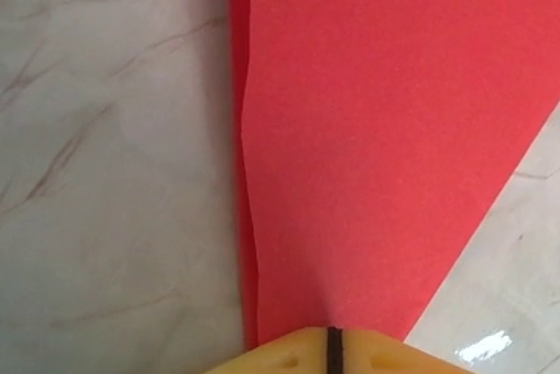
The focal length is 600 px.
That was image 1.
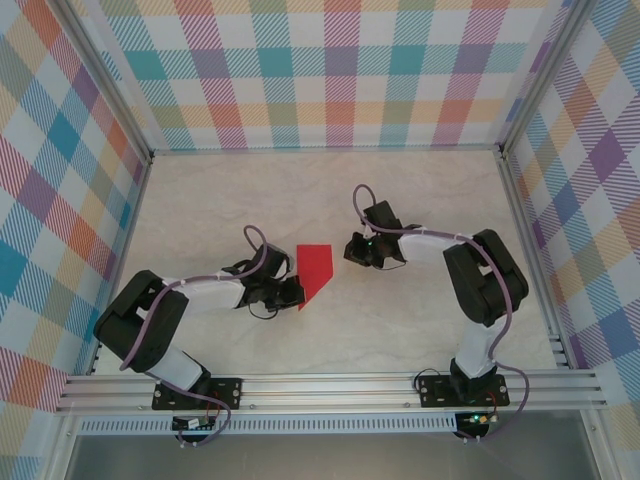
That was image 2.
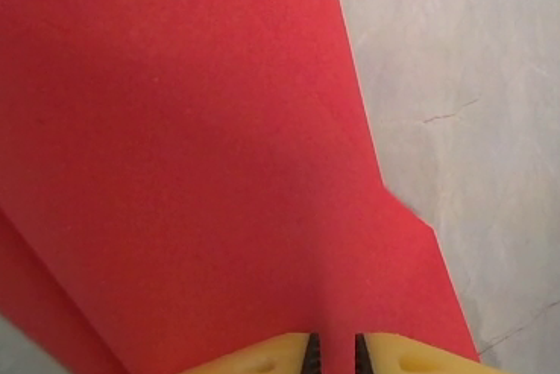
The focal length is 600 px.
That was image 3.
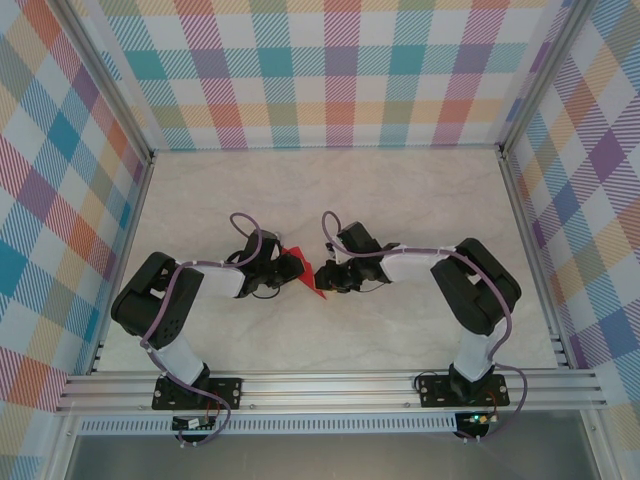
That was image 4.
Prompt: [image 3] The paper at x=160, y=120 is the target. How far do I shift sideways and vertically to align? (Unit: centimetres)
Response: 2.3 cm left, then 4.0 cm up.

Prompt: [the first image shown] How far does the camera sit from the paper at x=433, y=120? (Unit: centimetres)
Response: Approximately 9.4 cm.

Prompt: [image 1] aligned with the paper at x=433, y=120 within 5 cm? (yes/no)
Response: Yes.

